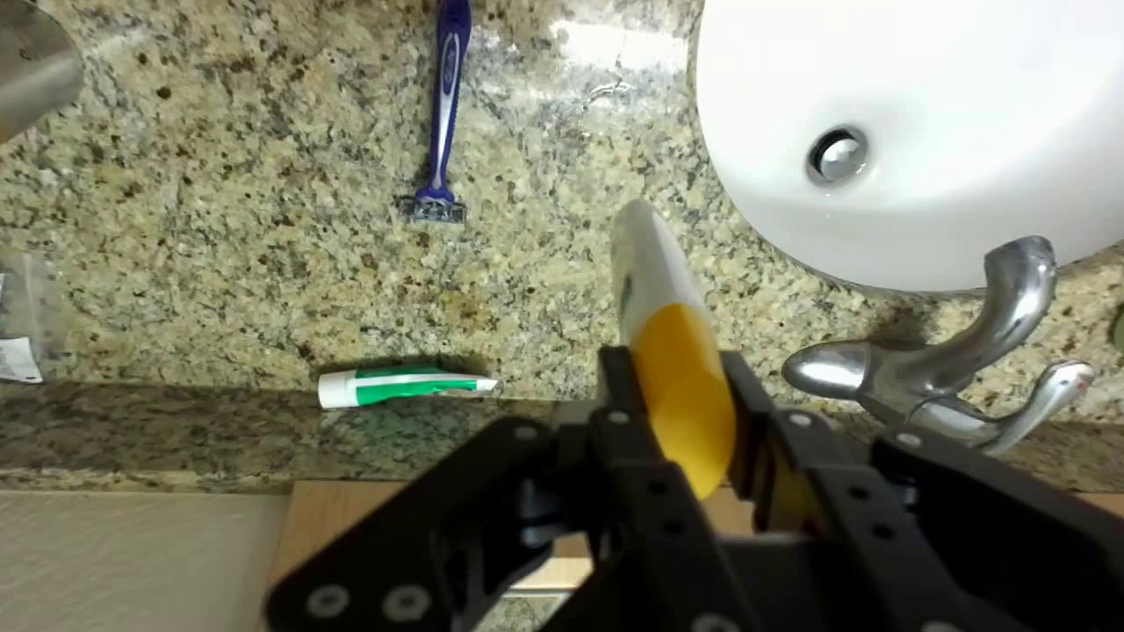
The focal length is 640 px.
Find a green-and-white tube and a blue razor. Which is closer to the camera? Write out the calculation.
Green-and-white tube: at (349, 389), depth ≈ 42.7 cm
Blue razor: at (435, 207), depth ≈ 37.8 cm
Compare the depths: 37.8 < 42.7
Answer: blue razor
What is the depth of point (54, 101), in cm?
30.6
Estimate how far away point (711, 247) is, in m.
0.425
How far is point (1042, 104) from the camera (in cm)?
40.7
